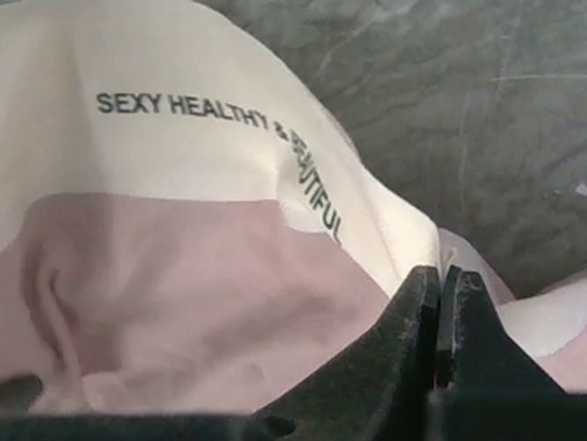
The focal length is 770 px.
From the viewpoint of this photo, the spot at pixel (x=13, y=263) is 0.30 metres away.
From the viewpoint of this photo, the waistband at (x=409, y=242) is 0.25 metres away.
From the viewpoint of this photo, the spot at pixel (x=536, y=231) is 0.25 metres away.
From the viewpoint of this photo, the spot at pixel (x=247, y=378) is 0.30 metres away.
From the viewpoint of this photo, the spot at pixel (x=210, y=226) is 0.28 metres away.
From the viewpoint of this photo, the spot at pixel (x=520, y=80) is 0.23 metres away.
